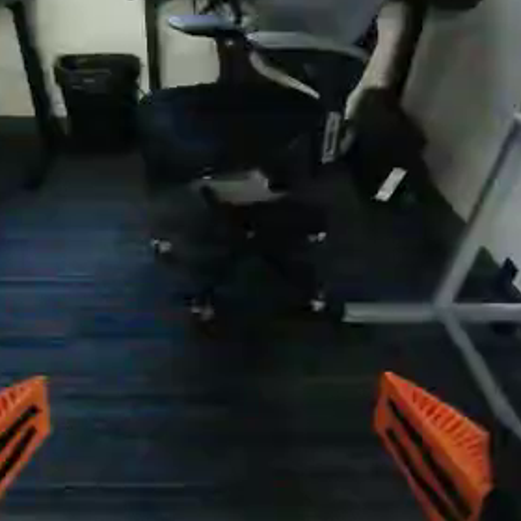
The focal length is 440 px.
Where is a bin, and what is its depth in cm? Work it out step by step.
Location: (97, 101)
Edge pixels: (97, 53), (97, 151)
Apparent span = 151 − 53 = 98 px
Physical span ≈ 43.8 cm
Depth = focal length × physical span / apparent span = 440 × 43.8 / 98 = 196.7 cm
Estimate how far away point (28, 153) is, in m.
2.171
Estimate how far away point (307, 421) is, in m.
1.104
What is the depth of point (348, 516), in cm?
93.9
